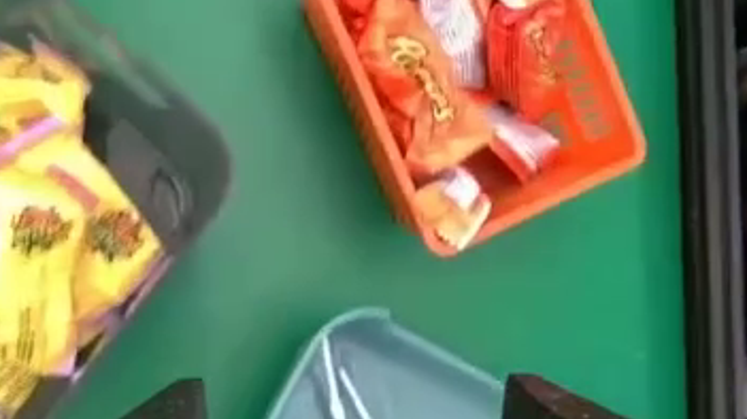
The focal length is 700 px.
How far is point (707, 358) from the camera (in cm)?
36.7
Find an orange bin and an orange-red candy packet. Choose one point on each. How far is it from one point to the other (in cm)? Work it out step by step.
Orange bin: pixel (592, 122), depth ≈ 32.2 cm
Orange-red candy packet: pixel (441, 130), depth ≈ 30.1 cm
Gap across the image ≈ 7.6 cm
Depth gap = 32.2 − 30.1 = 2.1 cm
Straight-line distance = √(gap across the image² + depth gap²) = √(7.6² + 2.1²) = 7.9 cm
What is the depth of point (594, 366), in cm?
36.7
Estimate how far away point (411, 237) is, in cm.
34.9
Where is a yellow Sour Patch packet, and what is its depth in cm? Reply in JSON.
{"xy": [24, 98], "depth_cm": 27.7}
